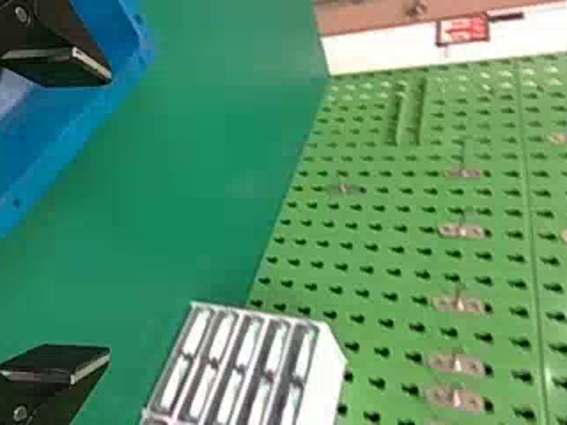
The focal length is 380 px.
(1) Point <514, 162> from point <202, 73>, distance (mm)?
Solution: 625 millimetres
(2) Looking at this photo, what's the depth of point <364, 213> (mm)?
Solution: 796 millimetres
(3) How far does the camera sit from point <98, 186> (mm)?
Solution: 443 millimetres
